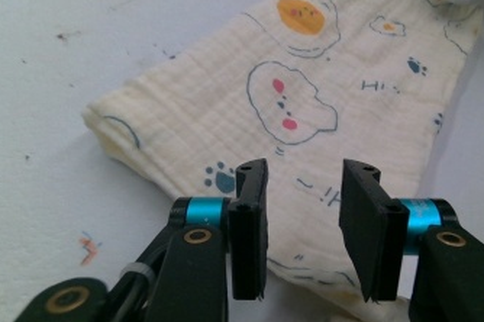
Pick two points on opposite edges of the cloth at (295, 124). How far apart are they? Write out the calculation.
True size ~ 15.5 cm
Edges: (140, 77), (424, 164)
Apparent size = sqrt((424 - 140)**2 + (164 - 77)**2) = 297 px
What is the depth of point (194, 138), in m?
0.145
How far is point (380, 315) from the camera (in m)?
0.117
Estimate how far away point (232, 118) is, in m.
0.160
